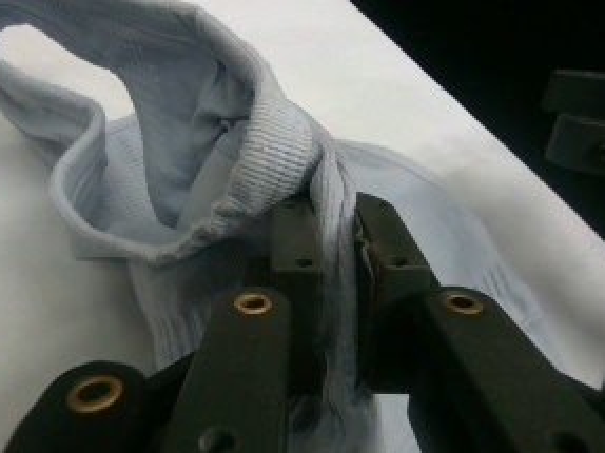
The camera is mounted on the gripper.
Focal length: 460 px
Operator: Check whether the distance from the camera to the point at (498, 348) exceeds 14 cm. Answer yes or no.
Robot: no
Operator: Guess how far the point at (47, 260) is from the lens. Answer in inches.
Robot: It's 7.8 in away.
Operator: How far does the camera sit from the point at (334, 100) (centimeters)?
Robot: The point at (334, 100) sits about 36.6 cm away.
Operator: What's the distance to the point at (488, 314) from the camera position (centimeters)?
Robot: 7.2 cm from the camera.
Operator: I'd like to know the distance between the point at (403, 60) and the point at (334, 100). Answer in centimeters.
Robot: They're about 13.6 cm apart.
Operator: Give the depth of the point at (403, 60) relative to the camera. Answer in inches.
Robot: The point at (403, 60) sits about 18.0 in away.
